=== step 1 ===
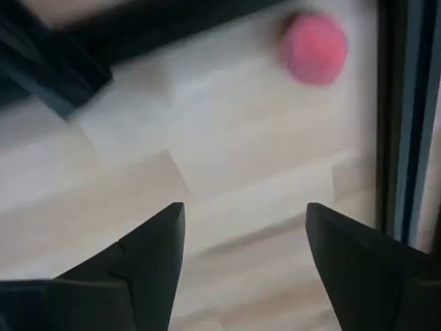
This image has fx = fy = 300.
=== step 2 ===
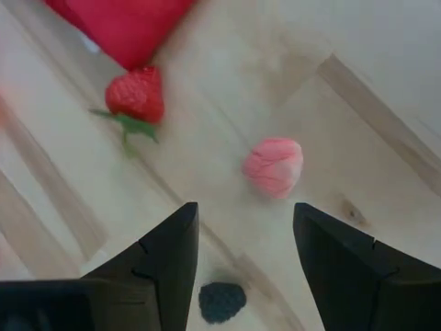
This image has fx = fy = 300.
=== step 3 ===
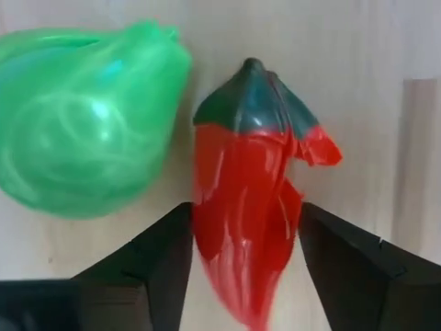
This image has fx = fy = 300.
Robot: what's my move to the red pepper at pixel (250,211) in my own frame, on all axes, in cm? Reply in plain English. In gripper coordinates, the offset from the fingertips to the red pepper at pixel (250,211) is 0.3 centimeters to the left, 1.1 centimeters up and 1.7 centimeters back.
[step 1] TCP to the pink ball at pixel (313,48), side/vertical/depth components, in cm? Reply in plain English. Your fingertips get to the pink ball at pixel (313,48) if you move the hand 2.6 centimeters to the right, 5.8 centimeters up and 3.6 centimeters forward.
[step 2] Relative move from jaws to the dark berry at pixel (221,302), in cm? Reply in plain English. The end effector reaches the dark berry at pixel (221,302) with its fingertips after moving 1.2 centimeters to the left, 7.5 centimeters down and 3.5 centimeters forward.
